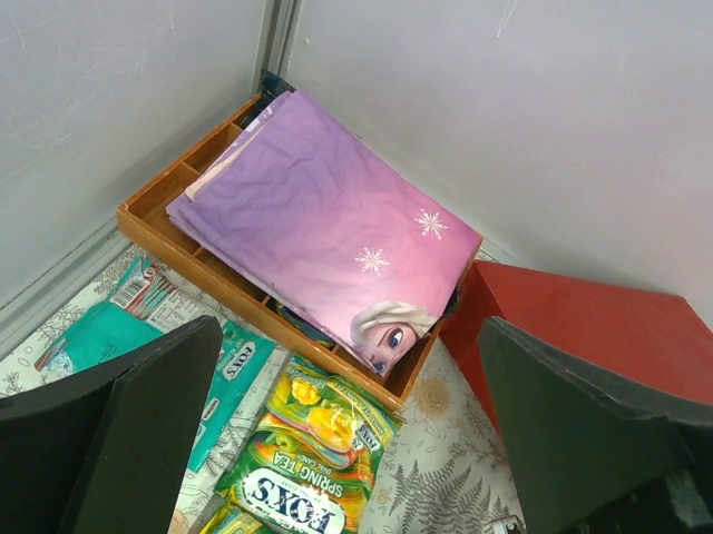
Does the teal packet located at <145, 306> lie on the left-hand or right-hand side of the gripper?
Left, that's it.
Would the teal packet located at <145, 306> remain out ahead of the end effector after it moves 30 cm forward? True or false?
false
